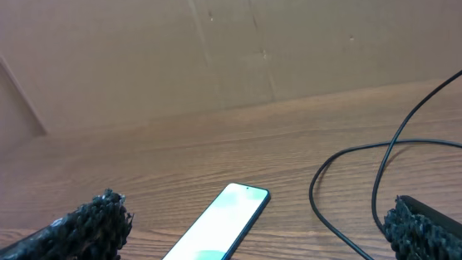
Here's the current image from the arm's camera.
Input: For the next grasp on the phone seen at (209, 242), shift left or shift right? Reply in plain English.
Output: It's left for the phone.
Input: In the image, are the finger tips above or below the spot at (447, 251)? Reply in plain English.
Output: The finger tips appear above the spot at (447, 251) in the image.
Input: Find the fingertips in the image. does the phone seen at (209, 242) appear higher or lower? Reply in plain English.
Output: In the image, the phone seen at (209, 242) appears lower than the fingertips.
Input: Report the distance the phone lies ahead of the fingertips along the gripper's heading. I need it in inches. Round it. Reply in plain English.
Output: 6 inches more.
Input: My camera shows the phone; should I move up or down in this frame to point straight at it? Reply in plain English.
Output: Head down to aim at the phone.
